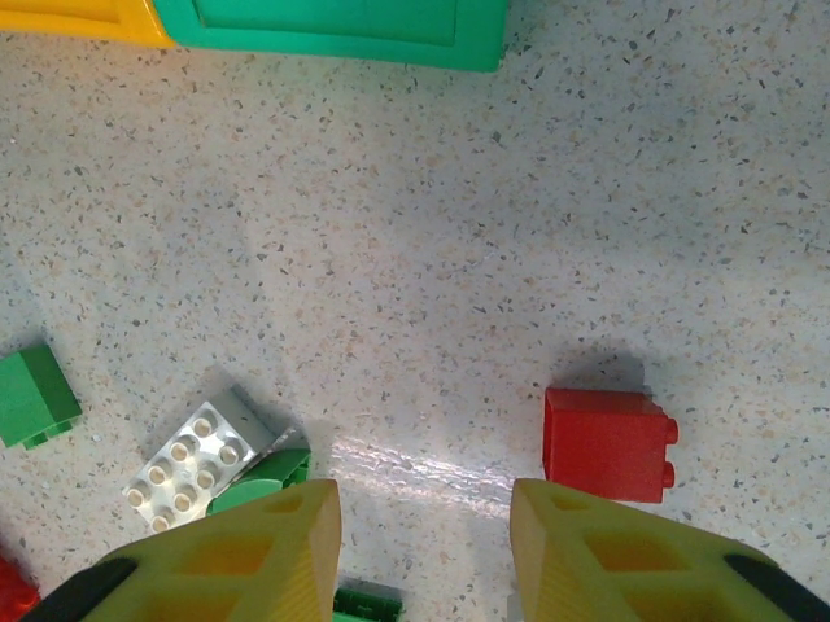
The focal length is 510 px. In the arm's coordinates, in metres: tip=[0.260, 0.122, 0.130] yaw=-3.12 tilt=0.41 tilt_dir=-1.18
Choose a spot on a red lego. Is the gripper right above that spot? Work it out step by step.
Red lego: at (606, 437)
Spot straight below the gripper: (468, 376)
Error right in the image ≈ 0.050 m
Error up in the image ≈ -0.014 m
Image right, in the arm's axes = (cos(yaw), sin(yaw)) = (cos(-3.12), sin(-3.12)) = (-1.000, -0.022)
Image up, in the arm's axes = (-sin(yaw), cos(yaw)) = (0.022, -1.000)
Move = error right × image right + error up × image up = 0.050 × (-1.000, -0.022) + (-0.014) × (0.022, -1.000) = (-0.050, 0.013) m
New position = tip + move = (0.260, 0.122) + (-0.050, 0.013) = (0.210, 0.135) m
Distance to move = √((-0.050)² + 0.013²) = 0.052 m
Lined up (within 0.02 m)? 0.052 ≥ 0.02, so no
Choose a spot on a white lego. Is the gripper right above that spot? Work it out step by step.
White lego: at (223, 437)
Spot straight below the gripper: (468, 376)
Error right in the image ≈ -0.101 m
Error up in the image ≈ -0.024 m
Image right, in the arm's axes = (cos(yaw), sin(yaw)) = (cos(-3.12), sin(-3.12)) = (-1.000, -0.022)
Image up, in the arm's axes = (-sin(yaw), cos(yaw)) = (0.022, -1.000)
Move = error right × image right + error up × image up = -0.101 × (-1.000, -0.022) + (-0.024) × (0.022, -1.000) = (0.100, 0.026) m
New position = tip + move = (0.260, 0.122) + (0.100, 0.026) = (0.360, 0.148) m
Distance to move = √(0.100² + 0.026²) = 0.103 m
Lined up (within 0.02 m)? 0.103 ≥ 0.02, so no
